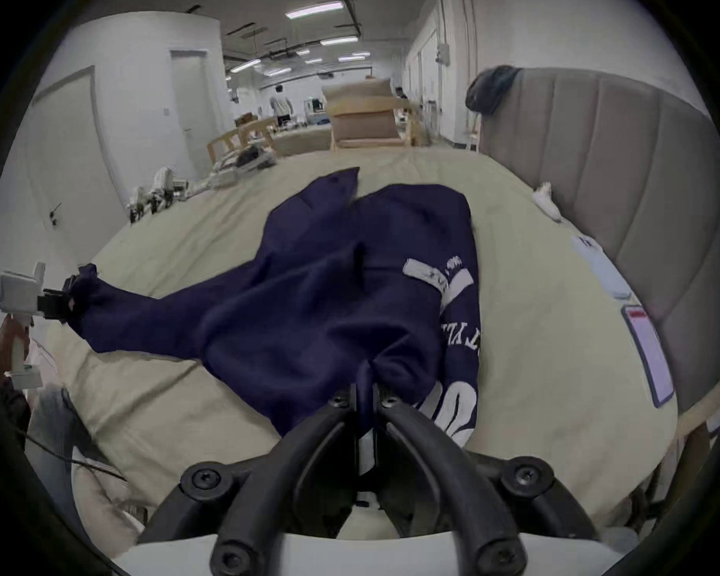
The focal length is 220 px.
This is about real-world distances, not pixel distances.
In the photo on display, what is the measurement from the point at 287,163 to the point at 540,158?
2.813 feet

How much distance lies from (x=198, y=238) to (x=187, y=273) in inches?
4.99

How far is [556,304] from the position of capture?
0.199 meters

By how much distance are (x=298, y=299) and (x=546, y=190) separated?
22.31 inches

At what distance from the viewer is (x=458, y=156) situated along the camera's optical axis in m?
0.682

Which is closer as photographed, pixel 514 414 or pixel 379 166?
pixel 514 414

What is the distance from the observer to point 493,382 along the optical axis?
15.6cm

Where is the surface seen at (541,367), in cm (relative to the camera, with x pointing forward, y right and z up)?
(15.4, 17.2, -7.5)

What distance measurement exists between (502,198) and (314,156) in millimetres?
739

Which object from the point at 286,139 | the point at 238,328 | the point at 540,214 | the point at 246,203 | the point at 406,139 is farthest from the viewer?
the point at 286,139

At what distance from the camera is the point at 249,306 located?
20.2 centimetres

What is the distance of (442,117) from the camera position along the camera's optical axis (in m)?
3.026

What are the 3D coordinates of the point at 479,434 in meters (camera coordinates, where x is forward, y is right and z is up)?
(0.129, 0.091, -0.112)

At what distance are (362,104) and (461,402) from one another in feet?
4.310

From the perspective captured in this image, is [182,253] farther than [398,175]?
No

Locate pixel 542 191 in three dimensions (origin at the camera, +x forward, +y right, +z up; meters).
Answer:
(0.369, 0.423, 0.228)

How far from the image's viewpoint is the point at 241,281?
0.248 m

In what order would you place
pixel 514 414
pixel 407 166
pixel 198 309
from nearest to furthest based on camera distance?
pixel 514 414 < pixel 198 309 < pixel 407 166

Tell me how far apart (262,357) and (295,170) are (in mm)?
664

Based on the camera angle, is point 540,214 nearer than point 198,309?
No

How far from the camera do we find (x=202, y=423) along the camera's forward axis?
0.487ft

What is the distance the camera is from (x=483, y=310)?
0.207 m

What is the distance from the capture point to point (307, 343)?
18.5 centimetres
